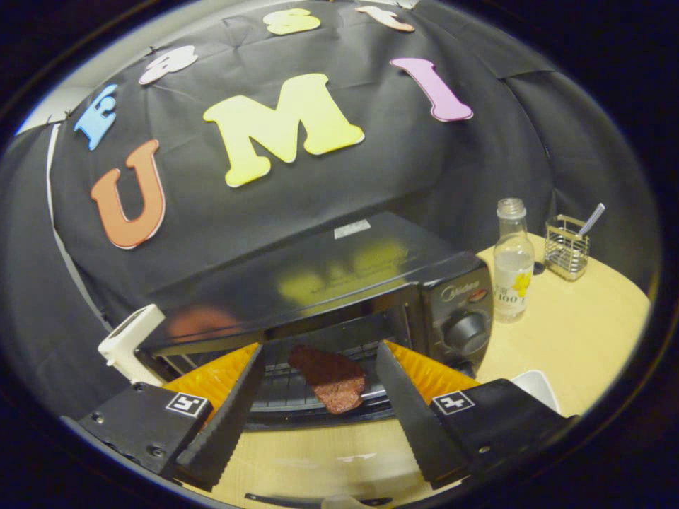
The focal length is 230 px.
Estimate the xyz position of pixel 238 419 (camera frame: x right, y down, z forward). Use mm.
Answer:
(-44, 87, 71)

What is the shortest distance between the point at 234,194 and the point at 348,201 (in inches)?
10.66

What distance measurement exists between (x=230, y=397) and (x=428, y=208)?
0.579 m

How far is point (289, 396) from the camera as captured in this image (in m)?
0.243

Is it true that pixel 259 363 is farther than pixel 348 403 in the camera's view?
No

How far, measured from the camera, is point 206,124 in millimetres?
423

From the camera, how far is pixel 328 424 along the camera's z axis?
0.198 metres

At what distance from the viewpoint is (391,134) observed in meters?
0.486

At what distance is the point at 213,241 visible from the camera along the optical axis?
1.616ft

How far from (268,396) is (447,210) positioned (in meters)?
0.600

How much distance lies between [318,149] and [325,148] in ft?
0.057

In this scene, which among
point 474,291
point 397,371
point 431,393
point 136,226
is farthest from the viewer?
point 136,226

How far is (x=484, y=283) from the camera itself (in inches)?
5.85

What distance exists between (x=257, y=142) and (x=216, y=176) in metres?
0.139

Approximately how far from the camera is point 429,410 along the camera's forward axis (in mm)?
65

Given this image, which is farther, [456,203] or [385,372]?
[456,203]

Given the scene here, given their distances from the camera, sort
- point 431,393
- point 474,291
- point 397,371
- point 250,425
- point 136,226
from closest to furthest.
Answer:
1. point 431,393
2. point 397,371
3. point 474,291
4. point 250,425
5. point 136,226

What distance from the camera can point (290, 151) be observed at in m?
0.478

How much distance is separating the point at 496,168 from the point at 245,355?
30.72 inches

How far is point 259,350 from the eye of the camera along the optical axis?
0.130 metres

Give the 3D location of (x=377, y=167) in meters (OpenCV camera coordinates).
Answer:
(0.095, -0.236, 0.504)

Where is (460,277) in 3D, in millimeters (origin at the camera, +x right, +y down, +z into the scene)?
(86, 18, 144)

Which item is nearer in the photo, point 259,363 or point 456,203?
point 259,363
